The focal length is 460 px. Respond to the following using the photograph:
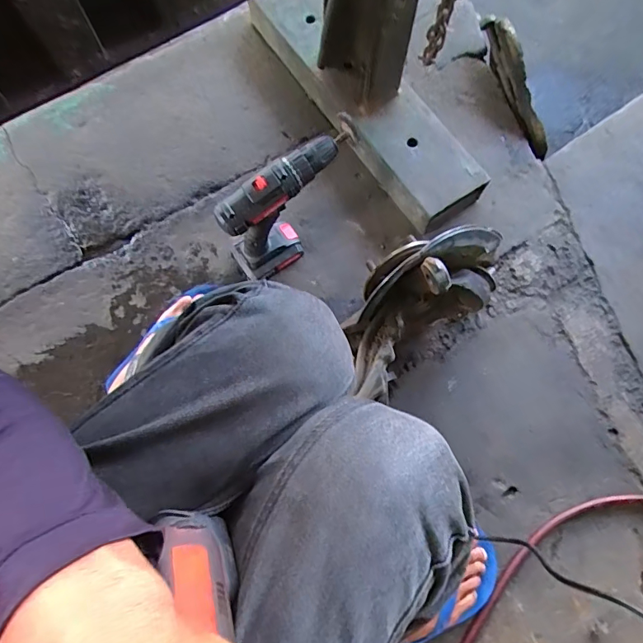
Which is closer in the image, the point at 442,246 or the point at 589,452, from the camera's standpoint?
the point at 442,246

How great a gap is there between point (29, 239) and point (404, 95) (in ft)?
2.283

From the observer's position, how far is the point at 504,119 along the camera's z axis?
87.5 cm

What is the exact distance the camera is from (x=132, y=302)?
77.8 cm

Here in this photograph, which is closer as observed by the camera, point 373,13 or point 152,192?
point 373,13

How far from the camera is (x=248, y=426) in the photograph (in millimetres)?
288

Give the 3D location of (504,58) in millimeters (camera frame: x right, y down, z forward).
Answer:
(349, -501, 881)

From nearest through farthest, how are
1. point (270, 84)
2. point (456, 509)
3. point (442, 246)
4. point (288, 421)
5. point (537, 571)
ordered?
point (456, 509) → point (288, 421) → point (442, 246) → point (537, 571) → point (270, 84)

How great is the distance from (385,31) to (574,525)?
30.47 inches

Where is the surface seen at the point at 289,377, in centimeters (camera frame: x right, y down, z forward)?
(-2.0, 3.6, 29.5)

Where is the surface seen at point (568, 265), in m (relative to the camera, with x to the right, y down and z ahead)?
(0.424, -0.096, 0.792)

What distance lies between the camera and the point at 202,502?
11.53 inches

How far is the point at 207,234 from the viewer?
0.800 m

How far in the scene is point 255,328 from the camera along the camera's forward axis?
31.0 centimetres

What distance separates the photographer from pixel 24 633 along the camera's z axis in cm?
15.5

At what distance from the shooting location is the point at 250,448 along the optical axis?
0.290 m

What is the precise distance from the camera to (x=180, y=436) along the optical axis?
28.1 cm

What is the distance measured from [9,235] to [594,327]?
1004mm

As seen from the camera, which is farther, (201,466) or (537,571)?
(537,571)

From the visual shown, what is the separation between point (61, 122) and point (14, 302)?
0.369 metres

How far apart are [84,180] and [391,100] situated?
0.567 metres

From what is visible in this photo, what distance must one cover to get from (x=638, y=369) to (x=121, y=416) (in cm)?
77.6

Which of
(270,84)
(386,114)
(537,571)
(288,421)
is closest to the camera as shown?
(288,421)
